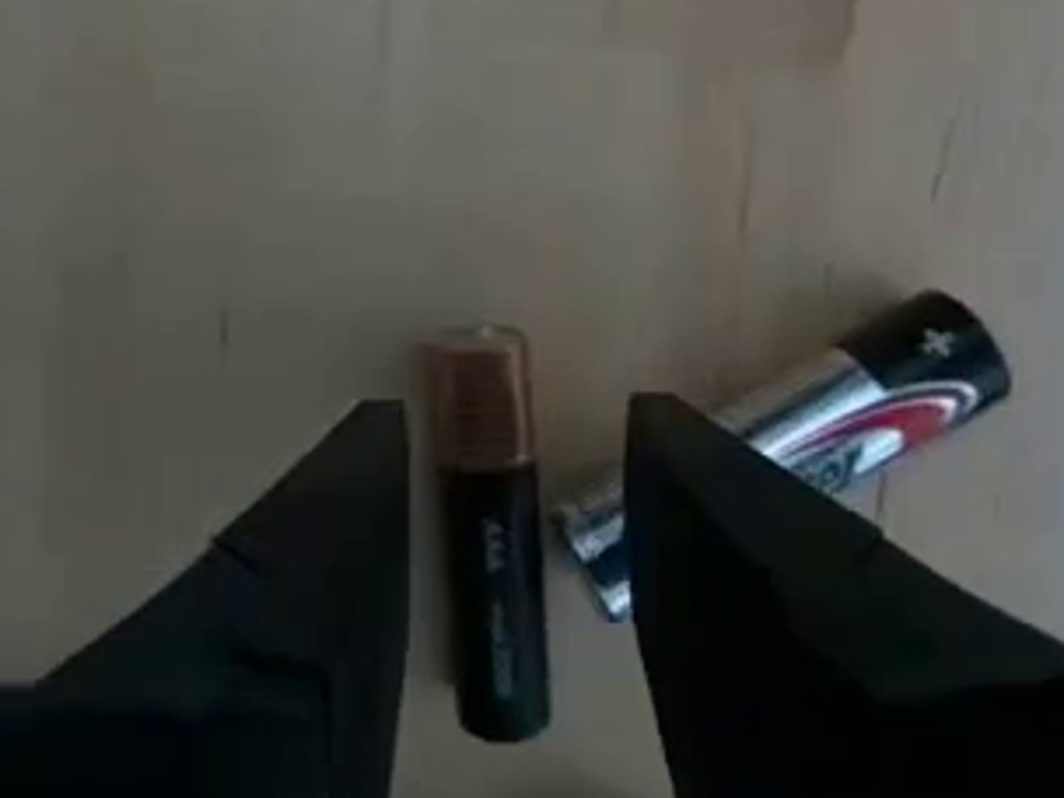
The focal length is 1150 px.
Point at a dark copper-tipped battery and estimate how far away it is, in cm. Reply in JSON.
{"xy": [484, 533], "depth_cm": 12.0}
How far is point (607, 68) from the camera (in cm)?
12.0
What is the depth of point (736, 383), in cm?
12.8
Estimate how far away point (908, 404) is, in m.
0.117
